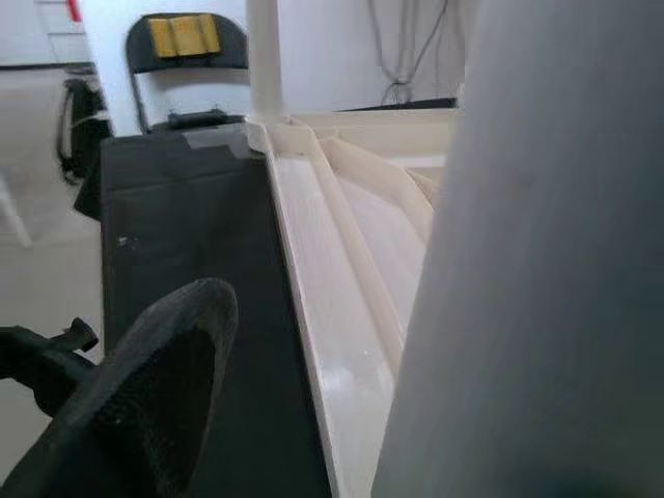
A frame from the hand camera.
> Give me the depth of the surface at (315,205). Give it in mm.
~348 mm.
> What distance is the surface at (297,374) from the camera at? Give it in mm.
~238 mm.
> In three-dimensional space, how far apart are the leg located at (541,249) and the surface at (329,457)? Give it in mm.
~159 mm.
